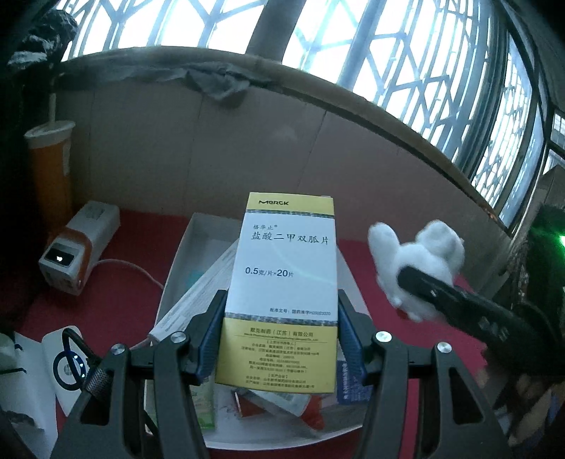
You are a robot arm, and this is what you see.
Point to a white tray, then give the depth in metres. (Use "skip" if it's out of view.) x=179, y=255, 0.26 m
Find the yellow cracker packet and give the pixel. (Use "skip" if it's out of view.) skip
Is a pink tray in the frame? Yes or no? No.
